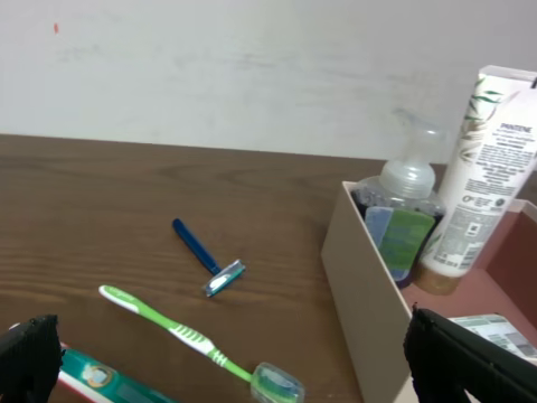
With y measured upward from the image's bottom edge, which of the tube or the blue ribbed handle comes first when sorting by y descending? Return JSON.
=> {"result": "the tube"}
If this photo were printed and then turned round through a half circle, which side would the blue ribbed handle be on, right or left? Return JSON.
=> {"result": "right"}
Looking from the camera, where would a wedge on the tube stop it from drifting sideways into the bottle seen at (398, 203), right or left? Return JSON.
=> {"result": "left"}
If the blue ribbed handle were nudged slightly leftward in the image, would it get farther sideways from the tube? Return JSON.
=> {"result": "yes"}
